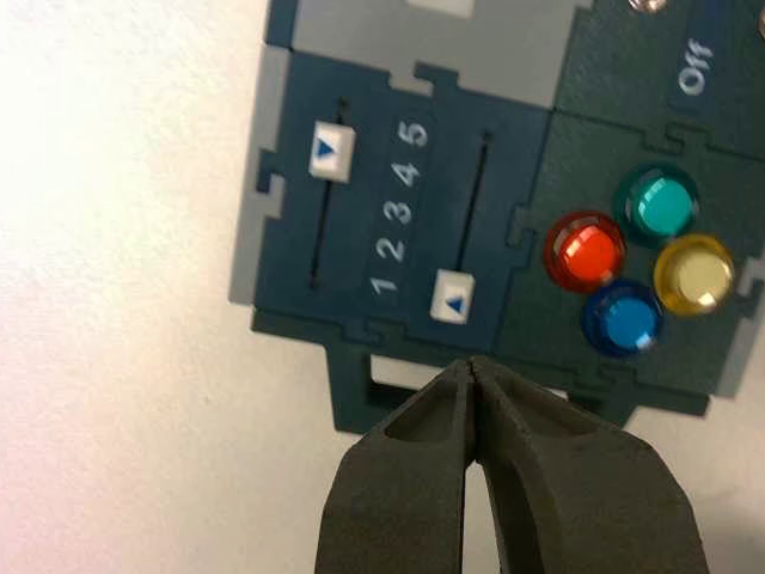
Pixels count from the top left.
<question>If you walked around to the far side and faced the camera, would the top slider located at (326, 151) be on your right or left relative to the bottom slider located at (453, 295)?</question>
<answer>right</answer>
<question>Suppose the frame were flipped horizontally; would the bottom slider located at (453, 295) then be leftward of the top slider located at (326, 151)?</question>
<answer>yes</answer>
